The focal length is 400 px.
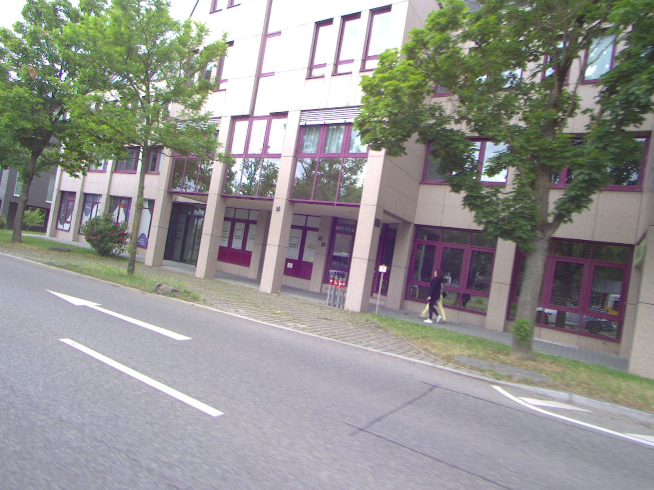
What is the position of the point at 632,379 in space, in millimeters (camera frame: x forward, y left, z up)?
(7337, -5598, -2375)

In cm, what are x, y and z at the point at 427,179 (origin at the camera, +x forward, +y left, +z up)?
(1654, -410, 260)

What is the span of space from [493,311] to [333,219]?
24.7 feet

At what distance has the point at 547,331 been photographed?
42.8 feet

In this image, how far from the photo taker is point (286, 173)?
15095mm

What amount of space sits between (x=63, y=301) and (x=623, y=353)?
562 inches

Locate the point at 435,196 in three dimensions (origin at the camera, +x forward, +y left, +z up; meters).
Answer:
(15.35, -4.13, 1.77)

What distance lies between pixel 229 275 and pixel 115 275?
749cm

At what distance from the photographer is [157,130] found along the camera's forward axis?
11.1 m

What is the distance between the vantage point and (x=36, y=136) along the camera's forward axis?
1920 cm

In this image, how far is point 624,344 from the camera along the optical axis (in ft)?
38.0

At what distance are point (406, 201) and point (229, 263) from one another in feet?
35.2

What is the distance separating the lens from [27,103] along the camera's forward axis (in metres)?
16.2

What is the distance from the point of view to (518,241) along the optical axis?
8.08 metres

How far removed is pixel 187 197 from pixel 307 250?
6982 mm

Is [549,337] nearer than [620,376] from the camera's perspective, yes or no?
No

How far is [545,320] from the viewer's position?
1317 cm

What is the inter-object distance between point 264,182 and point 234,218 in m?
6.25

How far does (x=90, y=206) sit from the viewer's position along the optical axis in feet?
98.0

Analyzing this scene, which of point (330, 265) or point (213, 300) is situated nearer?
point (213, 300)

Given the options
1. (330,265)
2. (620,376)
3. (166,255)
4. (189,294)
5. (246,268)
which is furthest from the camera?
(166,255)

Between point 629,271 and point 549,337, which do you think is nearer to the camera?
point 629,271

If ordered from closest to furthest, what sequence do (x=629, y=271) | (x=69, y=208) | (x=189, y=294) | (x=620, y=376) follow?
(x=620, y=376), (x=189, y=294), (x=629, y=271), (x=69, y=208)
